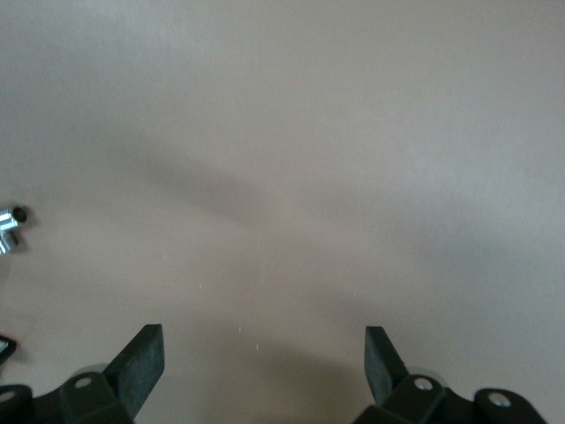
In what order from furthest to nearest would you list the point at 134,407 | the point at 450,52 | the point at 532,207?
the point at 532,207 → the point at 450,52 → the point at 134,407

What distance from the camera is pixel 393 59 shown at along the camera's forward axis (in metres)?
0.27

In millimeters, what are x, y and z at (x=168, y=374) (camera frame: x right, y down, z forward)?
(-121, 163, 350)

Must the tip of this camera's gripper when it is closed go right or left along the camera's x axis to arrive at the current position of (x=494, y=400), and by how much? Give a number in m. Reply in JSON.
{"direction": "right", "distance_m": 0.069}

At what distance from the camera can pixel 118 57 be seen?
0.27 meters

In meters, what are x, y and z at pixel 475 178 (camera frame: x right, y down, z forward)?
(0.165, -0.032, 0.295)

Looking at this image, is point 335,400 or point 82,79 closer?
point 82,79

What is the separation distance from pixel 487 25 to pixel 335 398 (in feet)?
1.21

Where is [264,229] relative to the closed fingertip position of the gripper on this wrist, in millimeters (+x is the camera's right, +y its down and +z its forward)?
(-8, -50, 144)

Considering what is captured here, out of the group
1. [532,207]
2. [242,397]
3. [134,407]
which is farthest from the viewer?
[242,397]

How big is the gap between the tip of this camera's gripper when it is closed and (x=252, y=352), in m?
0.20

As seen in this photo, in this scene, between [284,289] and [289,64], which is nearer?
[289,64]

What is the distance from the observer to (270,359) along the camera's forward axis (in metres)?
0.34

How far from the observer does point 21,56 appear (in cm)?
26.8

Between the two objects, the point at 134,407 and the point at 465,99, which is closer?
the point at 134,407

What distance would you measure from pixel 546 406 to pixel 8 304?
22.02 inches

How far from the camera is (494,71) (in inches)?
10.66

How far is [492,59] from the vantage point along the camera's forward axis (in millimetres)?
268

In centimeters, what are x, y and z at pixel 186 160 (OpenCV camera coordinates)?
(-8.4, -4.7, 29.1)

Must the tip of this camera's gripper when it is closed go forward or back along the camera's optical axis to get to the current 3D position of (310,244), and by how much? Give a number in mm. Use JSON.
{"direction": "forward", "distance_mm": 147}

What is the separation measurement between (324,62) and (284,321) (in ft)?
0.77

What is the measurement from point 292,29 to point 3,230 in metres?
0.29

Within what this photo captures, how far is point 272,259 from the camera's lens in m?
0.32

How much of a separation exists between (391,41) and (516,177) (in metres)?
0.16

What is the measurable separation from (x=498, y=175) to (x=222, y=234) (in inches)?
9.71

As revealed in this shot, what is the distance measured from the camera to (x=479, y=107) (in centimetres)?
27.8

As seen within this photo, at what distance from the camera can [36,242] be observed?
31.0 centimetres
